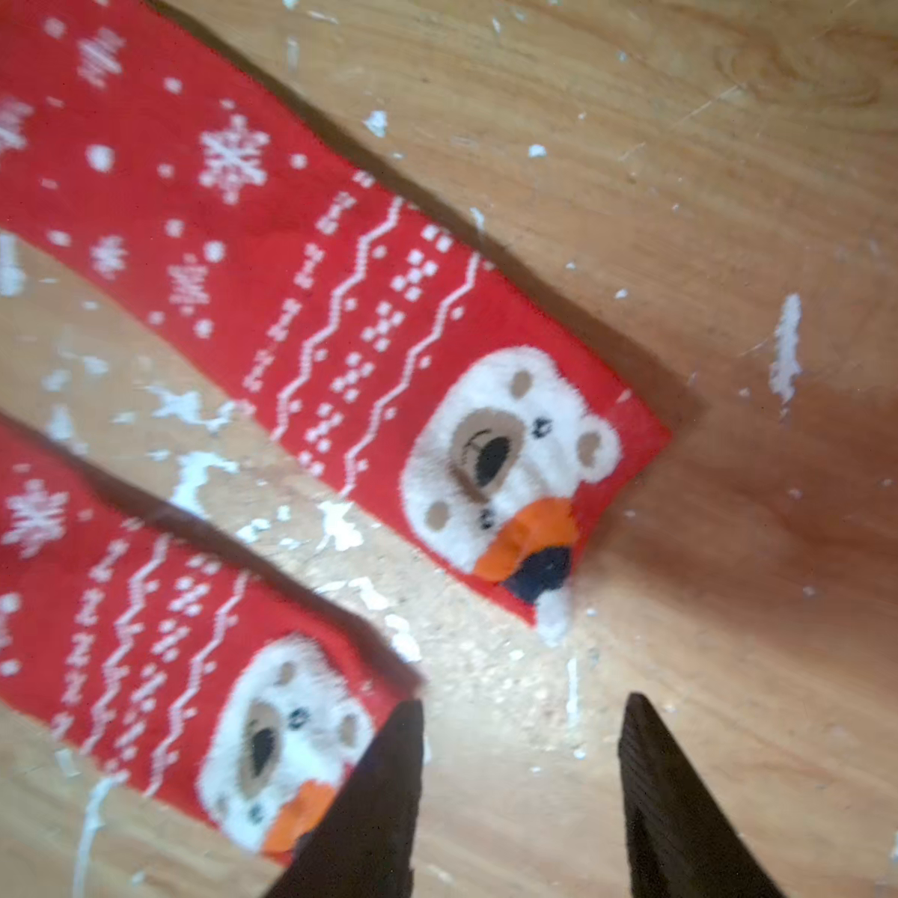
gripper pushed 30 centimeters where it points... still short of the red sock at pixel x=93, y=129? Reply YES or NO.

NO

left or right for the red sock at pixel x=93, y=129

left

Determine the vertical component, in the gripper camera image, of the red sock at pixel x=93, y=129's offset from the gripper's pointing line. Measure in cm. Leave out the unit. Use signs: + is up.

10

